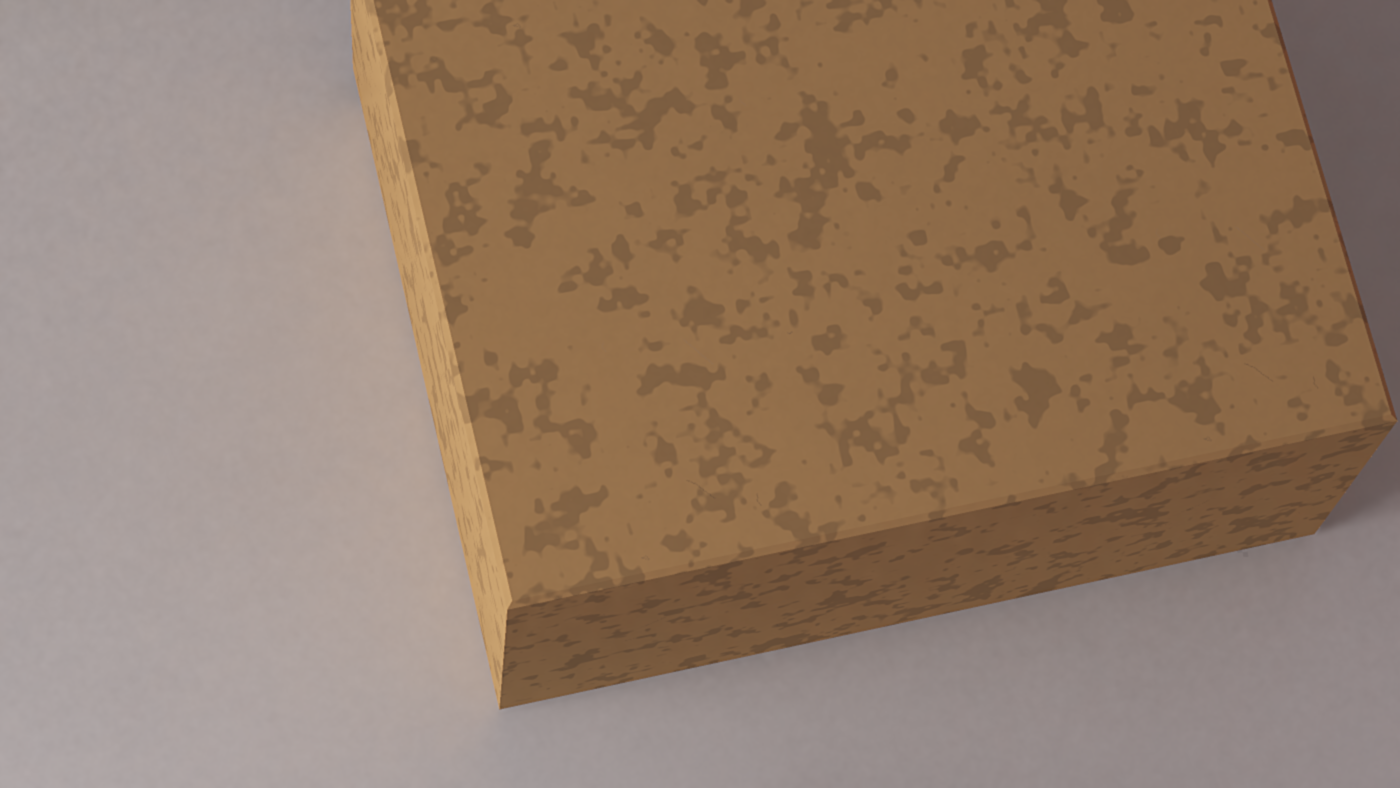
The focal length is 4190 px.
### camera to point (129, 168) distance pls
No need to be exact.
0.59 metres

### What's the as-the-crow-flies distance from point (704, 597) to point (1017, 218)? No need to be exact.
0.06 metres

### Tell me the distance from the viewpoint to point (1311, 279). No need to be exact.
0.54 metres

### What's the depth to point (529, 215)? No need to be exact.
0.53 metres

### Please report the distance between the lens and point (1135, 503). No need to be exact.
0.54 metres

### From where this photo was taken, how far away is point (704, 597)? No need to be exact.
0.54 metres

